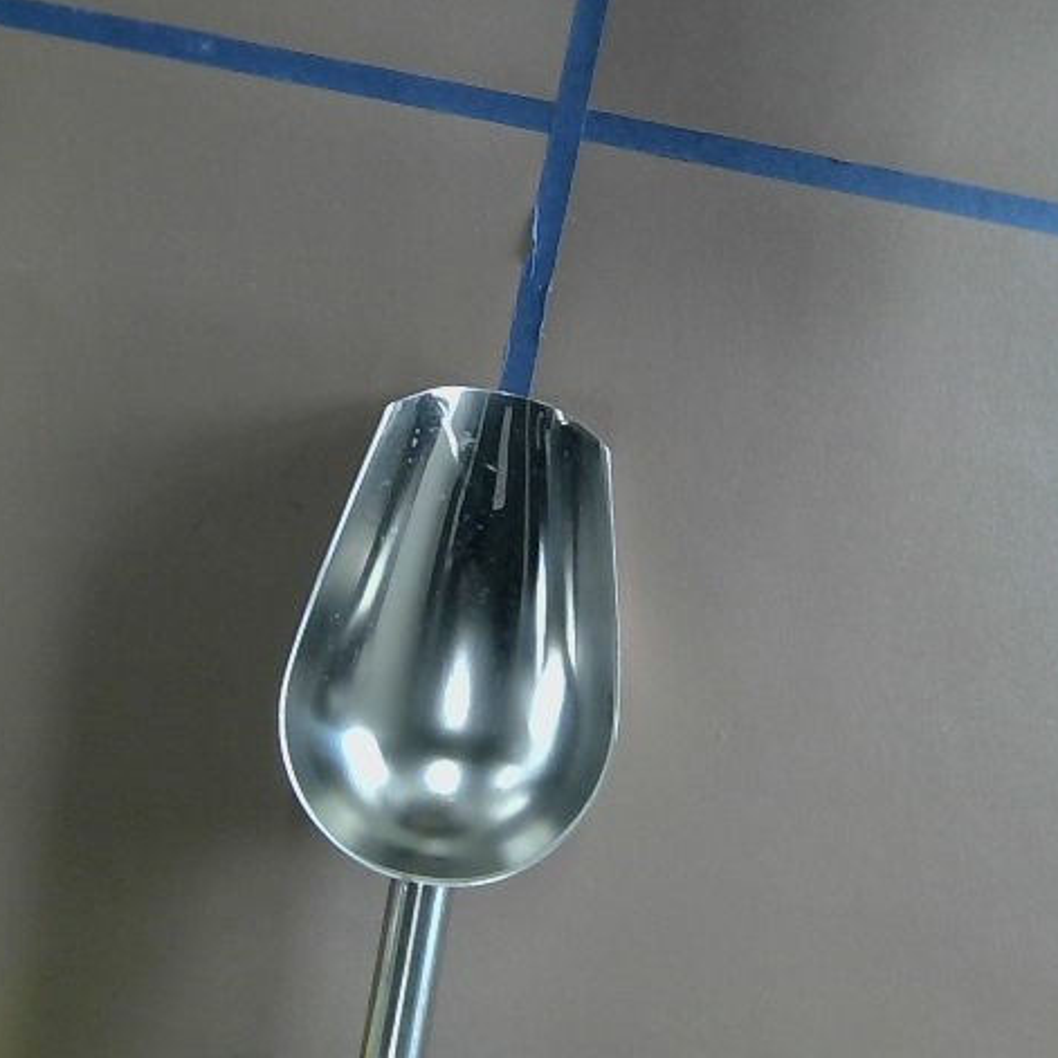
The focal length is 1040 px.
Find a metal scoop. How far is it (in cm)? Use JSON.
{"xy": [450, 688], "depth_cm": 31.4}
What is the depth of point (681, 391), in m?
0.341
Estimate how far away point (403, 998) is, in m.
0.302
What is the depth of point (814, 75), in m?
0.337
